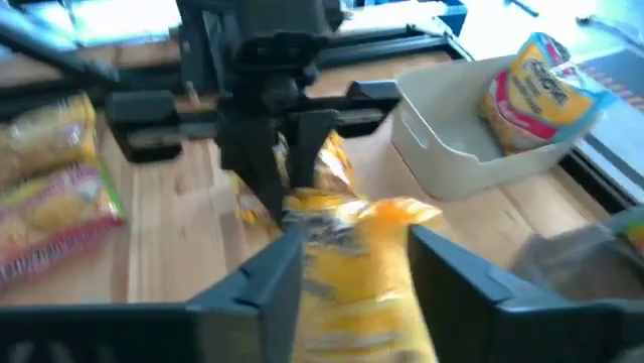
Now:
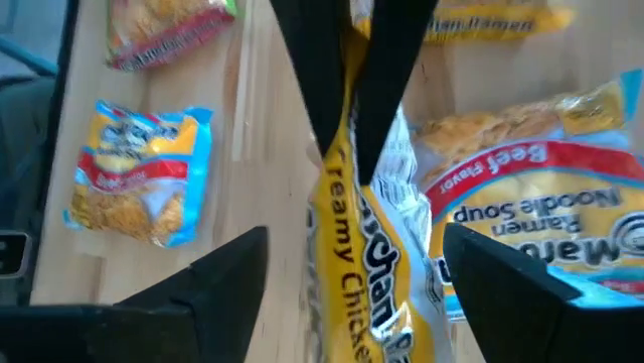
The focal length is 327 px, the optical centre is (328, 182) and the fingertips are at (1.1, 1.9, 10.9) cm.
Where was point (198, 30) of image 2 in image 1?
[85, 236]
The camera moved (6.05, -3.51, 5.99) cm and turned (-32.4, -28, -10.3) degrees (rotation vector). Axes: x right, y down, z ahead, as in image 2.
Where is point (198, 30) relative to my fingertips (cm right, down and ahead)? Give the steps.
In image 1: (85, 236)
Lens distortion: small
With the camera's turn undone = (85, 236) rotated by (32.4, 28, 10.3) degrees = (281, 21)
Shift in x = 281 − 198 = 83 px
Pixels from centre = 281 − 328 = -47 px
Depth = (focal length × move right − pixels from centre × move ahead) / shift = (327 × 6.05 − (-47) × 5.99) / 83 = (1978.35 − (-281.53)) / 83 = 2259.88 / 83 = 27.2 cm
Right of the camera = (x − centre x) × depth / focal length = (198 − 328) × 27.2 / 327 = -10.8 cm
Down from the camera = (y − centre y) × depth / focal length = (30 − 182) × 27.2 / 327 = -12.6 cm
From the fingertips = (right, down, depth) − fingertips = (-10.8, -12.6, 27.2) − (1.1, 1.9, 10.9) = (-11.9, -14.5, 16.3) cm
Is that point where the fingertips would close? no
